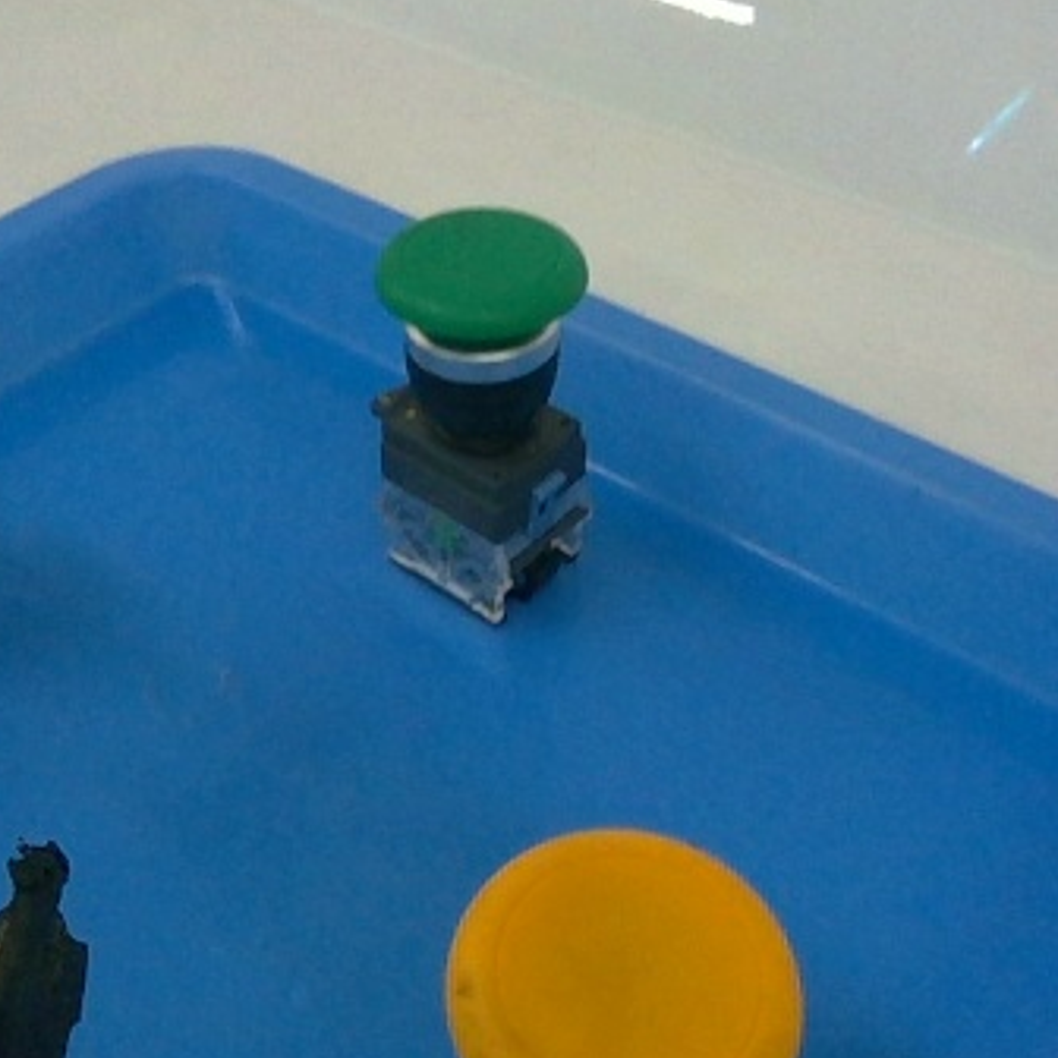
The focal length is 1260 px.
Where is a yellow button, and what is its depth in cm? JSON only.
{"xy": [621, 987], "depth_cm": 13.2}
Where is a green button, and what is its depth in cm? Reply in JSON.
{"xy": [480, 278], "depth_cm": 22.2}
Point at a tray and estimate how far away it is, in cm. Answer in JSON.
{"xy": [943, 703], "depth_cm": 25.4}
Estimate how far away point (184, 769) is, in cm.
24.4
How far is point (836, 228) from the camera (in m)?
0.39
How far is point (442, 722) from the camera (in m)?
0.25
